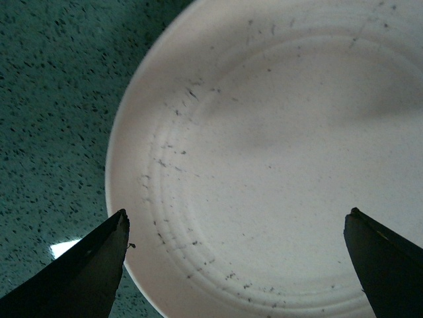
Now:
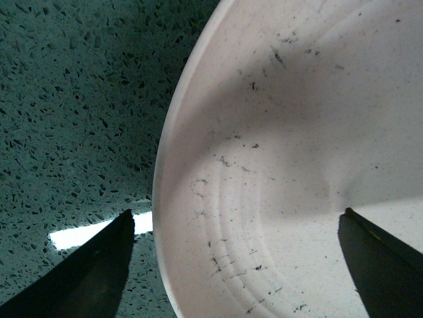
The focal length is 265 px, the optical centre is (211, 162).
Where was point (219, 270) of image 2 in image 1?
[164, 243]
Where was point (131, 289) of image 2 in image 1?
hidden
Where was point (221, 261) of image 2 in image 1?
[165, 236]
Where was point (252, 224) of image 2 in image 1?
[186, 209]
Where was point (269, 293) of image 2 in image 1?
[205, 263]
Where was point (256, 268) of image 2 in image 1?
[193, 243]
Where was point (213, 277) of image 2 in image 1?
[158, 248]
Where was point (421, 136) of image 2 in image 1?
[299, 143]
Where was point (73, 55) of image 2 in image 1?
[61, 95]
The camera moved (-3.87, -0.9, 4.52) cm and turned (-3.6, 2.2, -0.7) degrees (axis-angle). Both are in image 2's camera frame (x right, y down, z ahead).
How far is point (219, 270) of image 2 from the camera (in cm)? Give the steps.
In image 1: (164, 243)
Lens distortion: small
Corrected for the turn = (164, 243) rotated by (3.6, -2.2, 0.7) degrees = (153, 225)
Shift in x = 153 - 219 = -66 px
Pixels from centre = 153 - 211 = -58 px
Depth = (focal length * move right - pixels from centre * move ahead) / shift = (265 * (-3.87) - (-58) * 4.52) / (-66) = (-1025.55 - (-262.16)) / (-66) = -763.39 / (-66) = 11.6 cm
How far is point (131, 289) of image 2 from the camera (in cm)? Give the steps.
In image 1: hidden, so can't triangulate
Depth ≈ 13.0 cm
